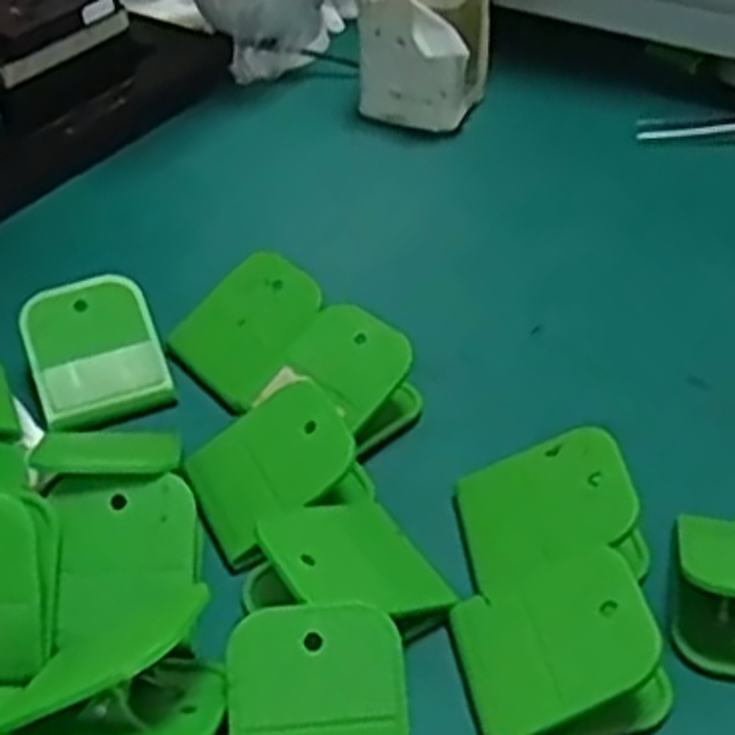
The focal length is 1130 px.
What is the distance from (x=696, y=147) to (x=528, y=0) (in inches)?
5.33

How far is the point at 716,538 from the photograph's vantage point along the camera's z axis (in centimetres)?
34.2

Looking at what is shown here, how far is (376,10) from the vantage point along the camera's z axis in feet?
1.73

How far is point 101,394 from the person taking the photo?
40.6 cm

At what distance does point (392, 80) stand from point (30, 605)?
32.9cm

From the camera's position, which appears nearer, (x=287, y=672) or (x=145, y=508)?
(x=287, y=672)

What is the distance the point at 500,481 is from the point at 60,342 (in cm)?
16.9

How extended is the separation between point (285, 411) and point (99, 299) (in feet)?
0.31

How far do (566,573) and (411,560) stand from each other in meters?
0.05

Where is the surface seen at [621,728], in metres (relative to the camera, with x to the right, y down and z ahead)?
(0.069, 0.097, 0.309)

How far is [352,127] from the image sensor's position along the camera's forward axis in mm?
575

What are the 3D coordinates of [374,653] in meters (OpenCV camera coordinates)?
(0.002, 0.076, 0.304)

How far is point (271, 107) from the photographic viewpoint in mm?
594

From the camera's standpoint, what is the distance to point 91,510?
34.8cm

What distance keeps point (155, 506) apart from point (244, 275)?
11.8 centimetres

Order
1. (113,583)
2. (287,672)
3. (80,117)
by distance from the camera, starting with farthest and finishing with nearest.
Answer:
1. (80,117)
2. (113,583)
3. (287,672)

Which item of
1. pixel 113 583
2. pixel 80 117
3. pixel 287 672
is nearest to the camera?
pixel 287 672

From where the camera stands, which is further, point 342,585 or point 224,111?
point 224,111

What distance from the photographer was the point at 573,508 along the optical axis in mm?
340

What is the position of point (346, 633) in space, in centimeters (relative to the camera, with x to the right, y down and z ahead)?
(-0.6, 7.1, 30.5)

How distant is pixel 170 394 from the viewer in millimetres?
413

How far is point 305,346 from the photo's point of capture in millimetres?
405

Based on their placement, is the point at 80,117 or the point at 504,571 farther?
the point at 80,117
